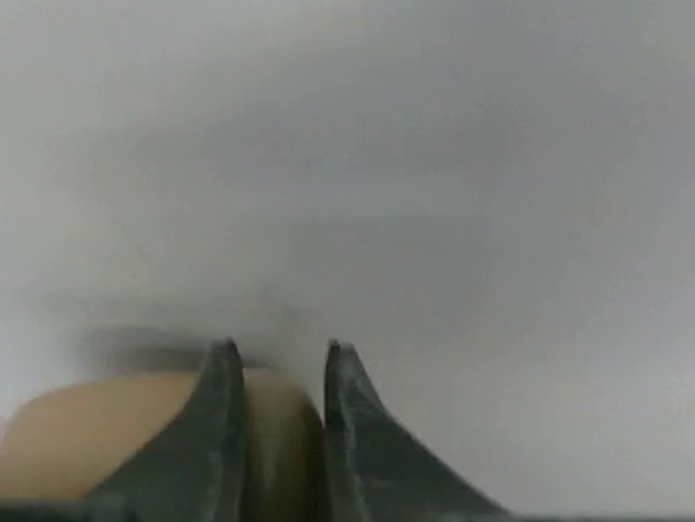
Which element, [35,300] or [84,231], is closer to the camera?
[84,231]

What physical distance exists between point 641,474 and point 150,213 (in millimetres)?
128

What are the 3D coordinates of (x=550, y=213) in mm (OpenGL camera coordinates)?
(31, 7, -123)

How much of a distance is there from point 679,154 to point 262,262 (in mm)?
83

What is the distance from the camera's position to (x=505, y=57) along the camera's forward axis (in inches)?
3.97

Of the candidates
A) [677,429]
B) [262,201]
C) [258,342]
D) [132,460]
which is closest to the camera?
[132,460]

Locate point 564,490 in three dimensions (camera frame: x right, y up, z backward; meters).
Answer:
(0.057, -0.061, -0.212)

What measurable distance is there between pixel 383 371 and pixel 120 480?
0.356 feet

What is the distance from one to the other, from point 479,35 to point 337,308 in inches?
3.17

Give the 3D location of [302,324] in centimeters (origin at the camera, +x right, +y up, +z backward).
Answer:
(-1.0, -1.4, -17.8)

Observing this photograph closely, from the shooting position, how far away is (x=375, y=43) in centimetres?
10.5

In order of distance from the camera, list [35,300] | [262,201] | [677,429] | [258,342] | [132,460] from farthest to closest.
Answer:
[35,300] → [258,342] → [677,429] → [262,201] → [132,460]

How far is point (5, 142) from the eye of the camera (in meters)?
0.152

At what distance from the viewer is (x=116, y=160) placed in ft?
0.478

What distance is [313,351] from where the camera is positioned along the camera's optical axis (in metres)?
0.187

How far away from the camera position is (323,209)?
140mm

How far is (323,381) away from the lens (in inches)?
4.68

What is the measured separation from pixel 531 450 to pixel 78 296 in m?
0.122

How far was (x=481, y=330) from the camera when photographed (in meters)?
0.157

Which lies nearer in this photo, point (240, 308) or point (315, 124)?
point (315, 124)

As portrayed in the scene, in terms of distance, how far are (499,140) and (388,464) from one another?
0.164 ft

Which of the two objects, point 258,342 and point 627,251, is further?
point 258,342

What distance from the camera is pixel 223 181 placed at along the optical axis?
141 millimetres
